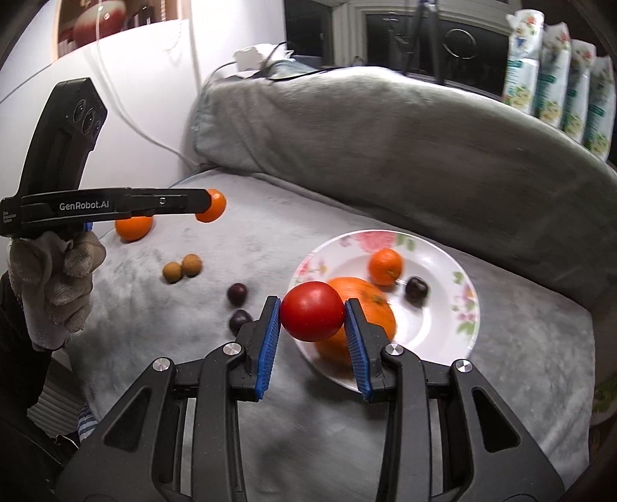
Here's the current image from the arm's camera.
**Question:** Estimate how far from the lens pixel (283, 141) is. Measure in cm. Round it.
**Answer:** That's 35cm.

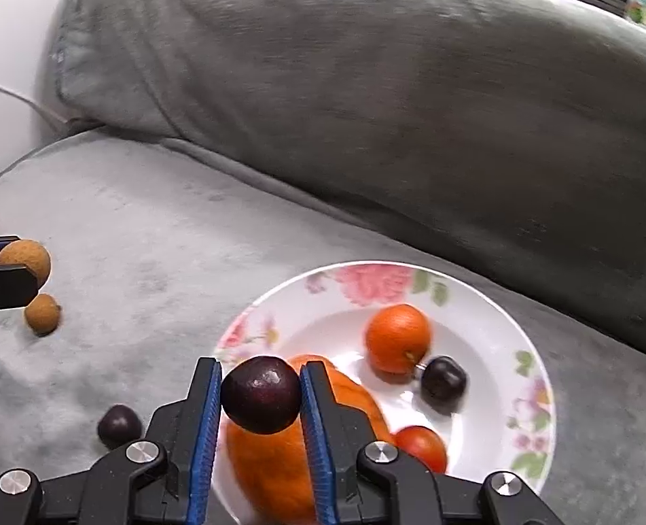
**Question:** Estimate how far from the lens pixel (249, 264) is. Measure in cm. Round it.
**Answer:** That's 29cm.

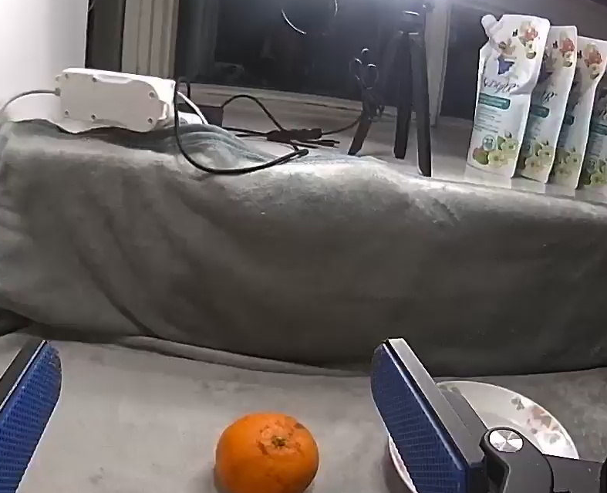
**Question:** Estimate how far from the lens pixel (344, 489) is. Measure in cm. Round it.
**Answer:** That's 33cm.

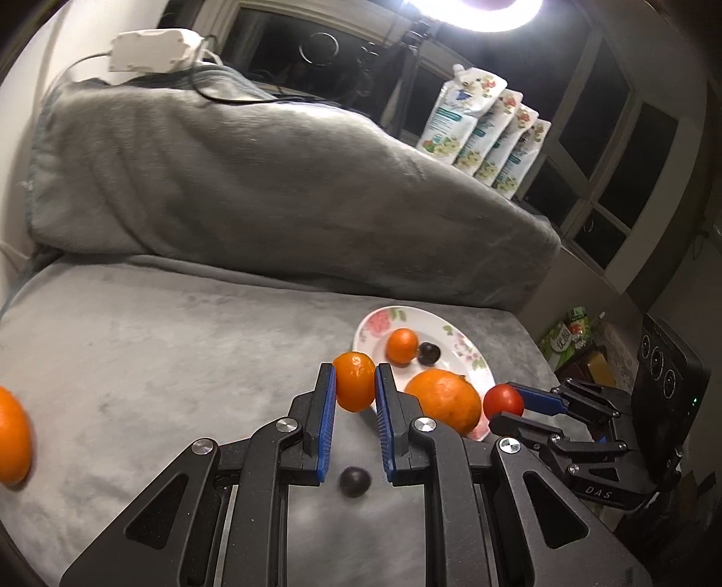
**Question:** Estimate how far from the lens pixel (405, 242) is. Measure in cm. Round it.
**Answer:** That's 33cm.

